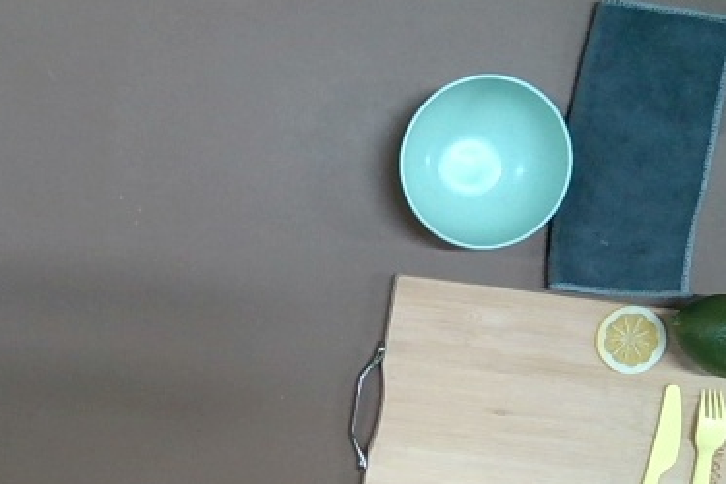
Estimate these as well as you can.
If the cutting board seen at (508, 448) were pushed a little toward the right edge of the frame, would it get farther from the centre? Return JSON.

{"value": "yes"}

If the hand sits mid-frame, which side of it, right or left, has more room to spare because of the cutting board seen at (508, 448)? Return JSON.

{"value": "left"}

